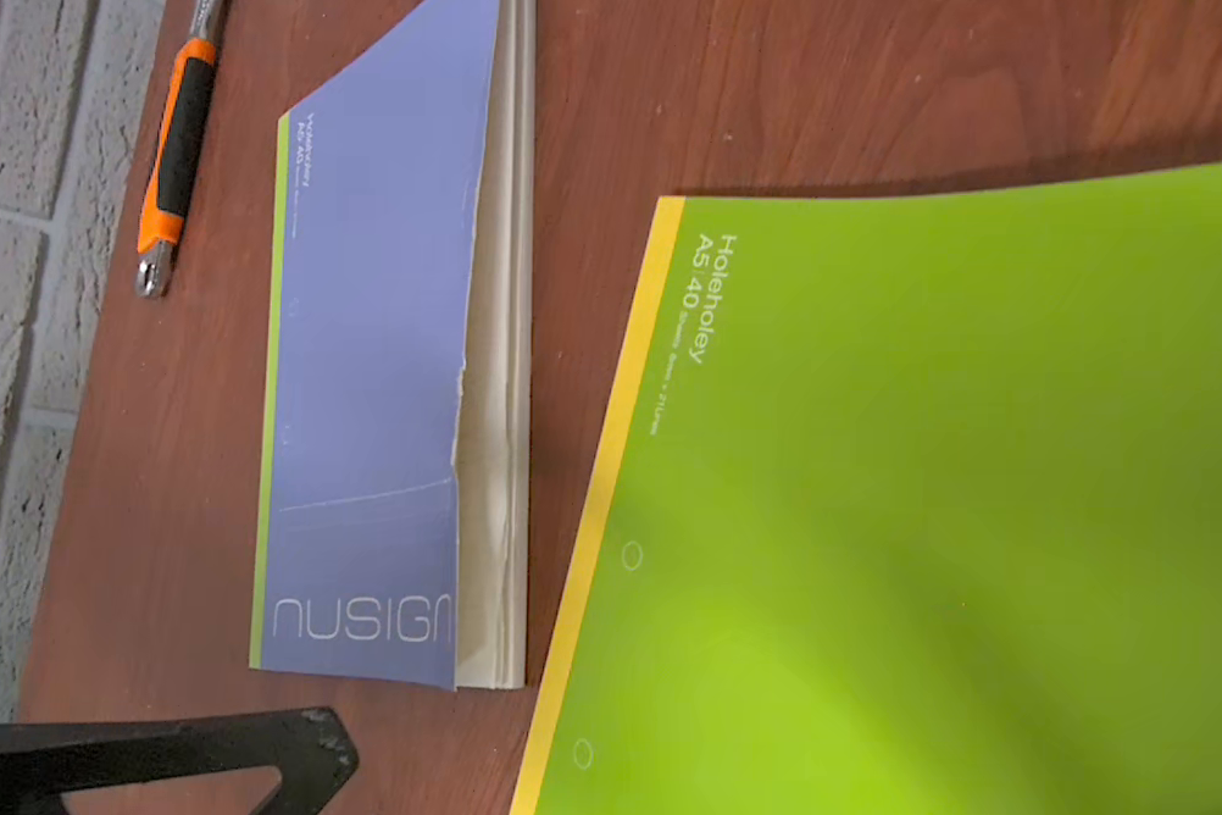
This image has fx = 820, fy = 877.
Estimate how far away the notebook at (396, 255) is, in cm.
25.3
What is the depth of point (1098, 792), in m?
0.13
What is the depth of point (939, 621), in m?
0.15
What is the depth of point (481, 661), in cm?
22.0
